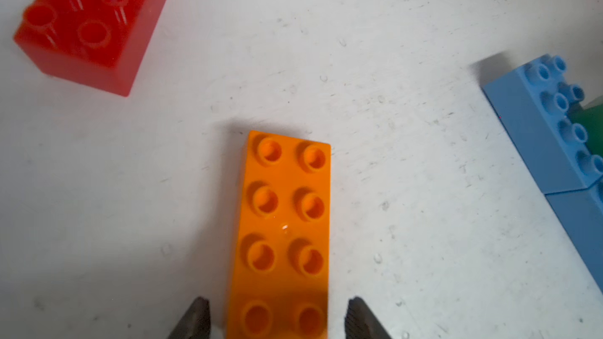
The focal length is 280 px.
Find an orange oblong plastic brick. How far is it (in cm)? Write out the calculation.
Pixel: (280, 265)
Edge pixels: (236, 238), (329, 242)
Span in the image = sqrt((329 - 236)^2 + (242 - 238)^2) = 93 px
Physical span ≈ 3.0 cm
Depth = focal length * physical span / span in the image = 280 * 3.0 / 93 = 9.0 cm
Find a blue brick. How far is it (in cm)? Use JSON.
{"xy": [532, 97], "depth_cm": 14.2}
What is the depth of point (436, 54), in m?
0.162
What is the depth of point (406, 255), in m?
0.123
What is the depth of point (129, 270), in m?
0.095
